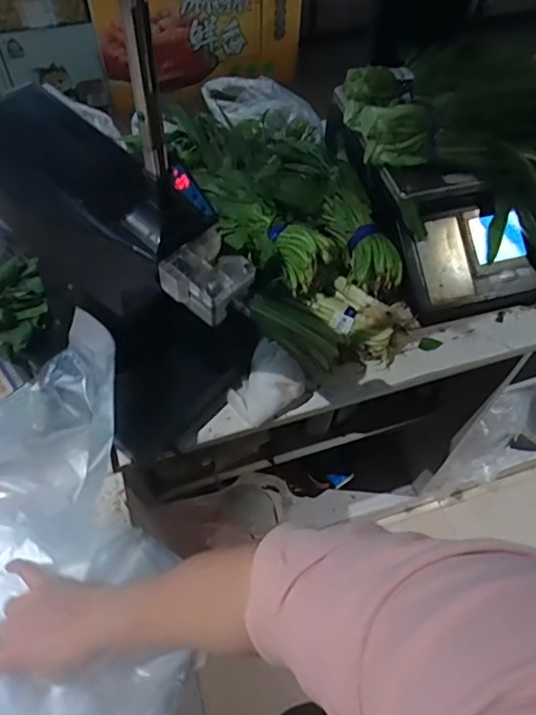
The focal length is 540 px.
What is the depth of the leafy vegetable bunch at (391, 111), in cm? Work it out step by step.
Edge pixels: (381, 66), (381, 167)
Real size ≈ 14.5 cm
Size in the image = 167 − 66 = 101 px
Distance from the camera = focal length × real size ÷ size in the image = 540 × 14.5 ÷ 101 = 77.5 cm
